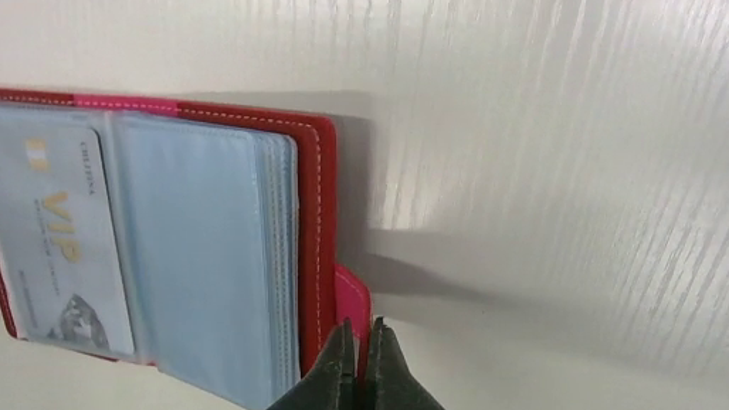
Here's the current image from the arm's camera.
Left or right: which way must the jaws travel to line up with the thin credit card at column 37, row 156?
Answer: Left
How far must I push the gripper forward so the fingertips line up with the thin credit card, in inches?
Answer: Approximately 2.5 inches
